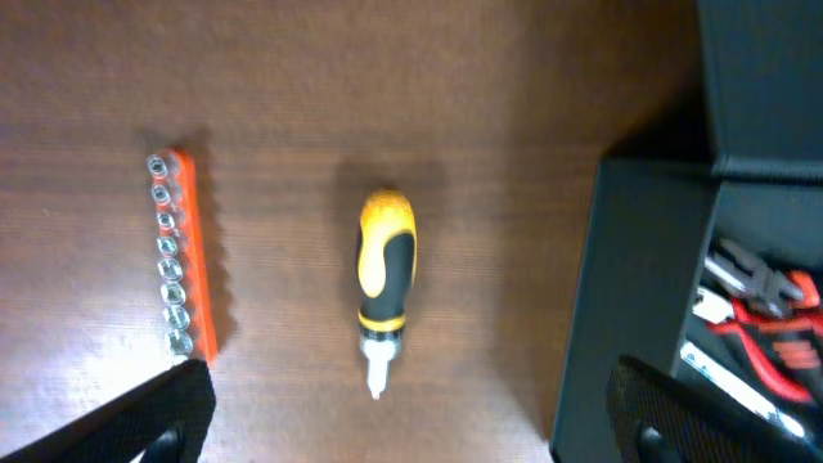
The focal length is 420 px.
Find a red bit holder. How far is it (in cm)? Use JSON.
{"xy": [170, 162], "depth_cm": 20.0}
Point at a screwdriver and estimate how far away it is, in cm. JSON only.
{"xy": [387, 239], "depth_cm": 19.1}
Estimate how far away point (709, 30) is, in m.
0.15
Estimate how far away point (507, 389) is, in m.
0.25
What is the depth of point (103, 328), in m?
0.23
